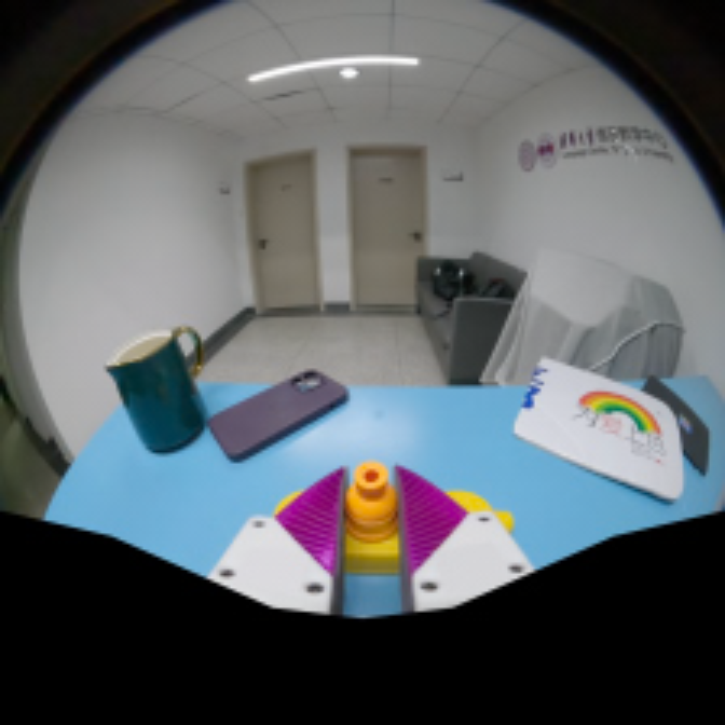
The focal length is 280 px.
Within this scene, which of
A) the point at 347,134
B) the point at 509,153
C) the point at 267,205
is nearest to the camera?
the point at 509,153

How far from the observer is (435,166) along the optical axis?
2598 millimetres

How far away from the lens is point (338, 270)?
322.8cm

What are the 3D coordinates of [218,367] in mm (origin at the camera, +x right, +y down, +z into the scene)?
(-1250, 49, 2229)

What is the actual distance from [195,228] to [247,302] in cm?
136.6

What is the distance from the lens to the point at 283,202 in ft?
9.772

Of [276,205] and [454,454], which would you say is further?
[276,205]

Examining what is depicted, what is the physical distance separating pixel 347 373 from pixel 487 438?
1.838 metres

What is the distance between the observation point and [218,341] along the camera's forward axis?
8.786 ft

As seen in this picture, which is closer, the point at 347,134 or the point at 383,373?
the point at 383,373

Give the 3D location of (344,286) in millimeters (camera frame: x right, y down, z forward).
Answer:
(-220, -901, 3312)

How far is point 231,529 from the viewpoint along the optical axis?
179 mm

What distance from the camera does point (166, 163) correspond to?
1.435m

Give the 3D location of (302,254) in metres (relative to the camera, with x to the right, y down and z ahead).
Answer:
(-0.743, -1.324, 3.263)

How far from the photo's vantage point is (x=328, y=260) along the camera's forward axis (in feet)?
10.424

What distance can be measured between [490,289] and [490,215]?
1.239 meters

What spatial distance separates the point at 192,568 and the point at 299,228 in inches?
139.16

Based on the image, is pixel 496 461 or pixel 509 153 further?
pixel 509 153

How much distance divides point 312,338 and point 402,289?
137.1cm

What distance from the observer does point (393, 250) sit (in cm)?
319.8

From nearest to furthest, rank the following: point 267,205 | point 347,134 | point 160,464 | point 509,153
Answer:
point 160,464
point 509,153
point 347,134
point 267,205

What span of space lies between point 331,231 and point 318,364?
1.712 m

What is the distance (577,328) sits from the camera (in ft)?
1.852
